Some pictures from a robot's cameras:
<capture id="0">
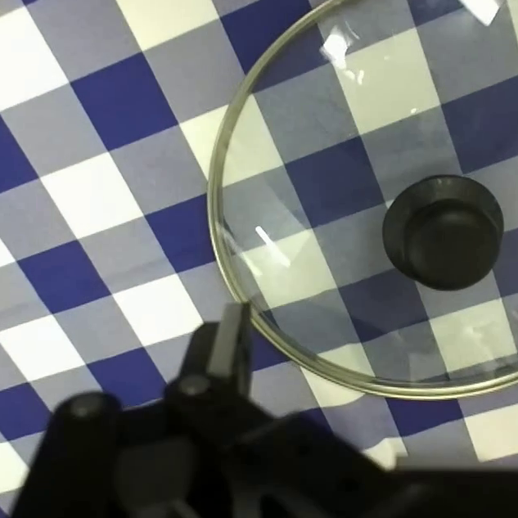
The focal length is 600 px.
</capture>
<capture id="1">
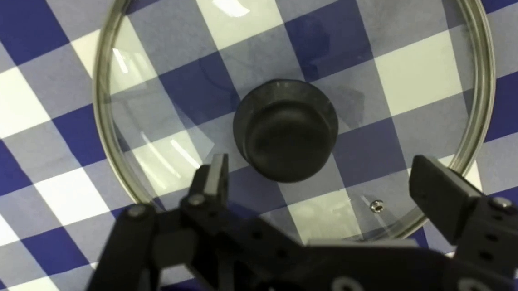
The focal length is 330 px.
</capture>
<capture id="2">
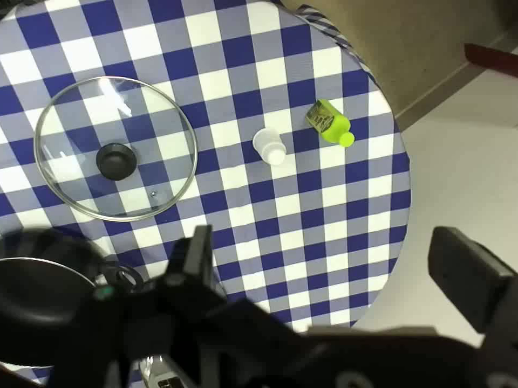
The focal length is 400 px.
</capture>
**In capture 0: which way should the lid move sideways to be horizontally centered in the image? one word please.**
left

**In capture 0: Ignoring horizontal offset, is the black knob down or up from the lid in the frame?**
down

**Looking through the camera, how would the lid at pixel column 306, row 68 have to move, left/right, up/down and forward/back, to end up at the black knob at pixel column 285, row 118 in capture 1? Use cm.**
left 1.7 cm, down 3.2 cm, back 4.4 cm

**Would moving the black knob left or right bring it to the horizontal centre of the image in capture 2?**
right

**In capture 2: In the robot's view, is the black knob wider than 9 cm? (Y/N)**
N

